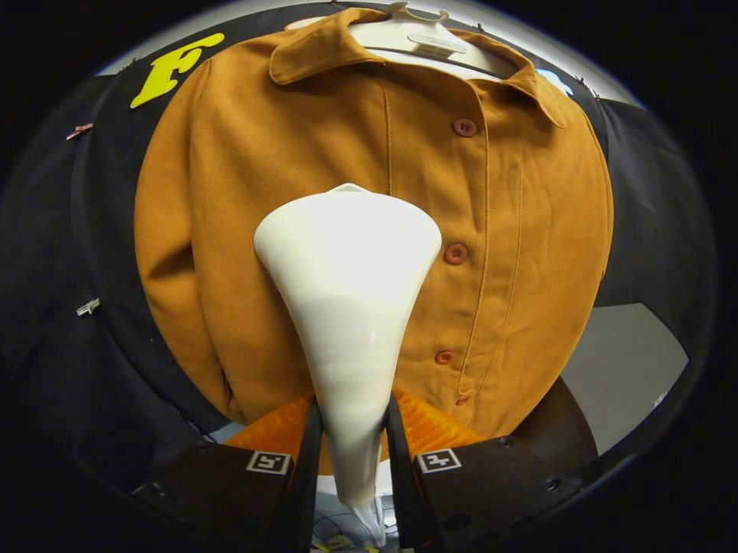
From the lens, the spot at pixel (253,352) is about 5.9 inches away.
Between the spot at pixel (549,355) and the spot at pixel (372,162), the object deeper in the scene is the spot at pixel (549,355).
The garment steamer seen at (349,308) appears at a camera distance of 4.1 inches.
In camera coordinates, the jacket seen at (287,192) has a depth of 4.8 inches.
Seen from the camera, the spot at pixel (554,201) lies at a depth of 5.1 inches.
